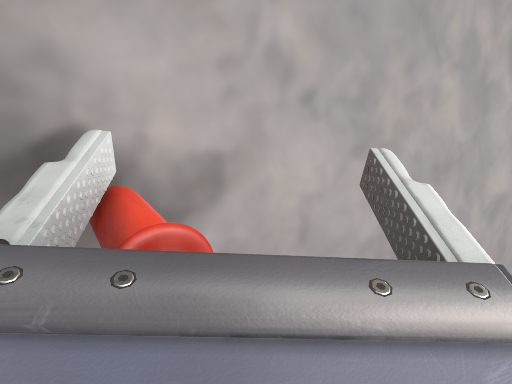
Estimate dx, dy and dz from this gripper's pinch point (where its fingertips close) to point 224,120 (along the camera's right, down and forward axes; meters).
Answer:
(-0.013, -0.028, 0.052)

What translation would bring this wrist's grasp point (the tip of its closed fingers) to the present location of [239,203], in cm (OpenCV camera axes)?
(-0.5, 2.2, 7.2)

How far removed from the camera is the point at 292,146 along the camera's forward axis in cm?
24.6

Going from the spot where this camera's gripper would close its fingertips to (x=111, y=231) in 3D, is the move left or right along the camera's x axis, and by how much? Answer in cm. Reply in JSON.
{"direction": "left", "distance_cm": 4.6}

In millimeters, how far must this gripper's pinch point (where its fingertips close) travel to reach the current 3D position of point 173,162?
59

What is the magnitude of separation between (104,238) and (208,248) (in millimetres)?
43

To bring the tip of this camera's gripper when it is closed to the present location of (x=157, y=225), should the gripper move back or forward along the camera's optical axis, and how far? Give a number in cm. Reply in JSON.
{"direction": "back", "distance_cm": 5.3}

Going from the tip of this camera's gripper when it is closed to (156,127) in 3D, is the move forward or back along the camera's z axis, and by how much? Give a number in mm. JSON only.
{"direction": "forward", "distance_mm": 33}

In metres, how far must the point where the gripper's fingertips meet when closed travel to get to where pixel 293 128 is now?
0.09

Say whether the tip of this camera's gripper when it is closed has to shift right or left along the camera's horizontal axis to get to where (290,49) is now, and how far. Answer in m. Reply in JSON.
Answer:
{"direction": "right", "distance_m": 0.027}

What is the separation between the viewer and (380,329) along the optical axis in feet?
0.21

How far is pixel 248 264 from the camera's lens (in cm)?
7.6

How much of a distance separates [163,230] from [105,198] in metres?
0.06

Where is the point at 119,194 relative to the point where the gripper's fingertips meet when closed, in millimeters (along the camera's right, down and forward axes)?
(-53, 16, -5)

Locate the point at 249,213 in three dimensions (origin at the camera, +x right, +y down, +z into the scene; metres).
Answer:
(-0.004, 0.014, 0.241)

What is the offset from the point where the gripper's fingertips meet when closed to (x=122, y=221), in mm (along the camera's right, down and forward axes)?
(-42, 25, -32)

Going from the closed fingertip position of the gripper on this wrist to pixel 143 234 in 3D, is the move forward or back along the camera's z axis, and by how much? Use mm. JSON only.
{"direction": "back", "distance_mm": 56}

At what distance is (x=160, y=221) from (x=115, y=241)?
0.053ft

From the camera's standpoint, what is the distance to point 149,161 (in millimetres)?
198

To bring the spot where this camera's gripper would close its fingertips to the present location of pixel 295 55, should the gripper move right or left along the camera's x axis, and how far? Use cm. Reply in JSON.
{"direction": "right", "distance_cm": 3.1}
